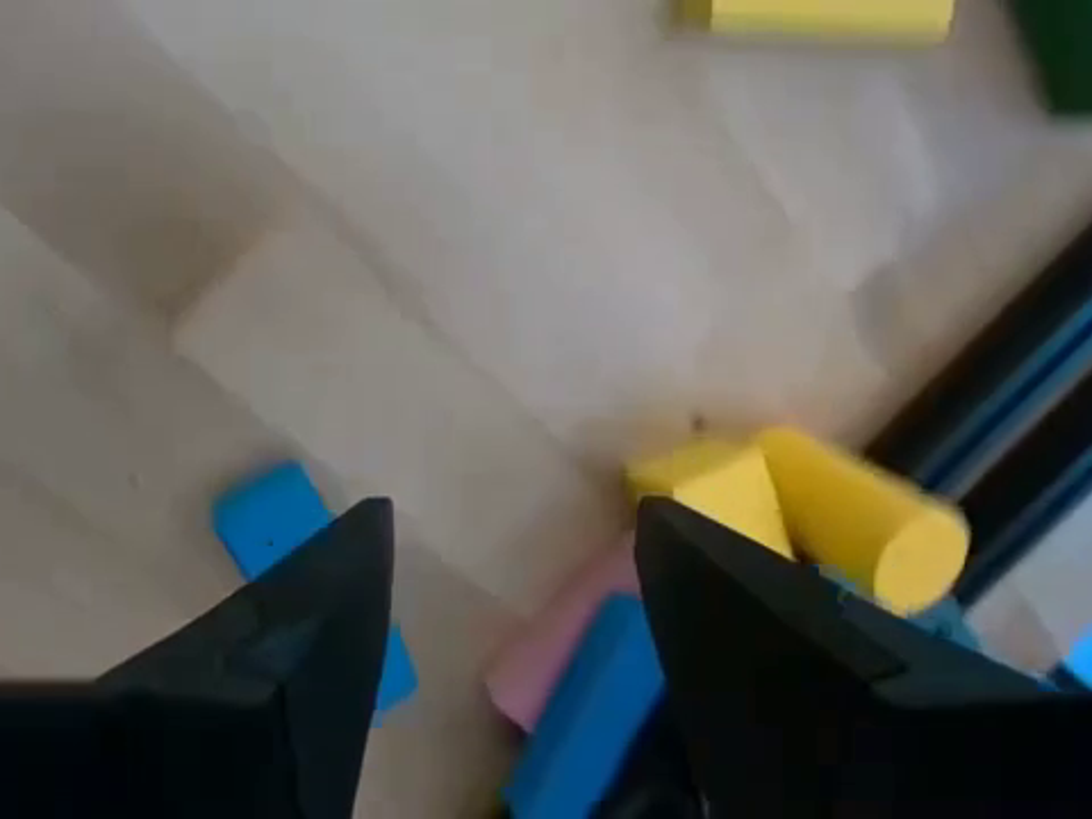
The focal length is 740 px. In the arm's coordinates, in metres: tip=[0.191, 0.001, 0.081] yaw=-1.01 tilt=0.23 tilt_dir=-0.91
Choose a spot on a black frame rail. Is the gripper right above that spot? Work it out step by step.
Black frame rail: at (1024, 399)
Going straight down, the gripper lands at: (410, 359)
Gap right in the picture ≈ 0.207 m
Gap up in the picture ≈ -0.025 m
Picture right, in the arm's axes = (cos(yaw), sin(yaw)) = (cos(-1.01), sin(-1.01)) = (0.532, -0.847)
Picture up, in the arm's axes = (-sin(yaw), cos(yaw)) = (0.847, 0.532)
Move = gap right * picture right + gap up * picture up = 0.207 * (0.532, -0.847) + (-0.025) * (0.847, 0.532) = (0.089, -0.189) m
Goal = tip + move = (0.191, 0.001) + (0.089, -0.189) = (0.280, -0.188) m
Distance to move = sqrt(0.089^2 + (-0.189)^2) = 0.209 m
Lined up (within 0.02 m)? 0.209 >= 0.02, so no
